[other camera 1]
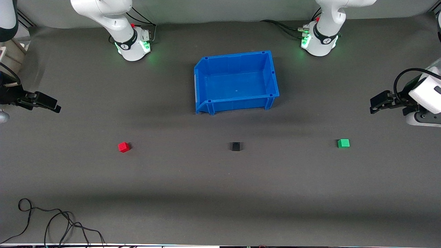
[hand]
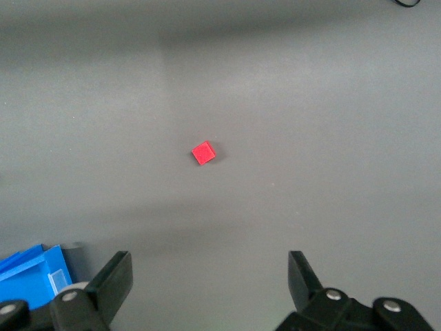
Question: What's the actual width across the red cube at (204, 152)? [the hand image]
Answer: Something like 0.046m.

